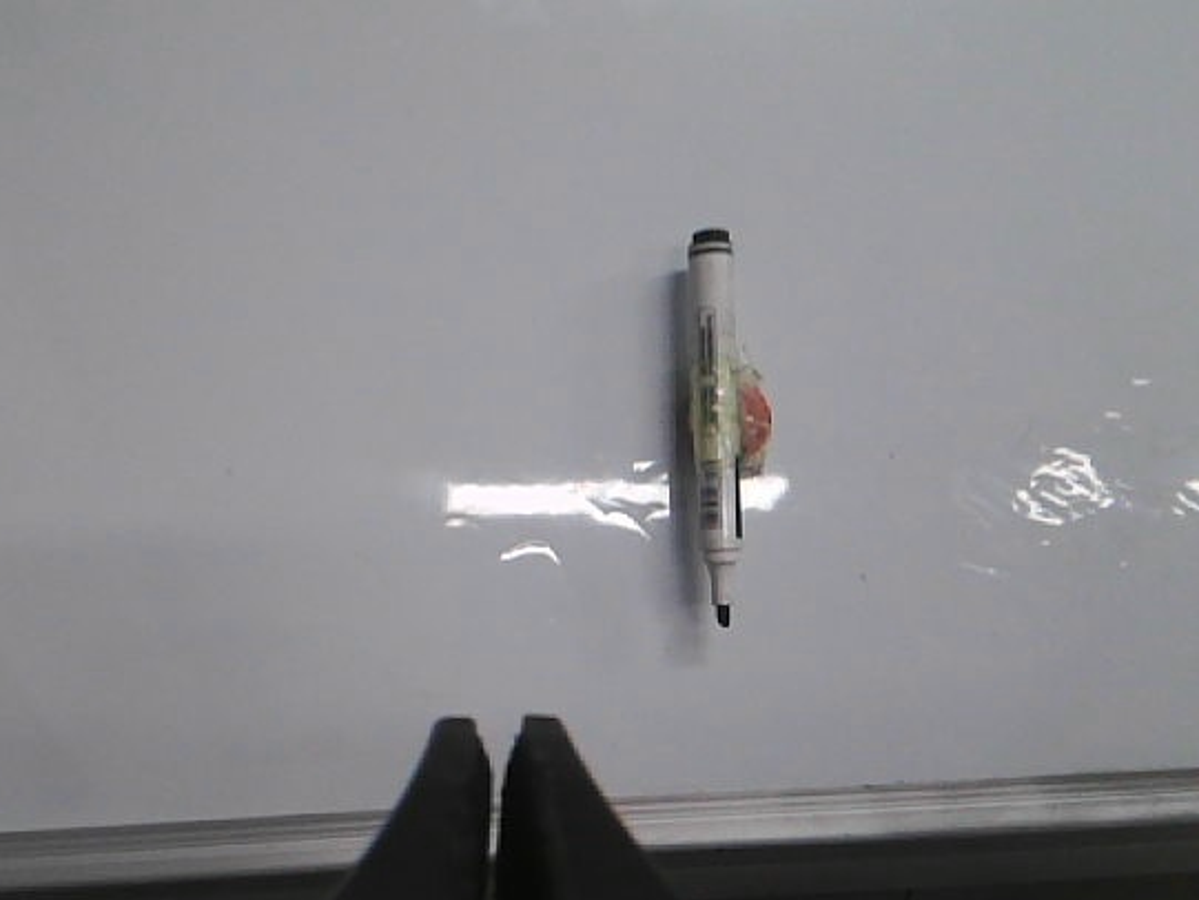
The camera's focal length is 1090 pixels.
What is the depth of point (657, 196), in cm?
39.3
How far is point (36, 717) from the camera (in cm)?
36.2
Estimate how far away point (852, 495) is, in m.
0.395
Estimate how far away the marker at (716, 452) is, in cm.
36.9
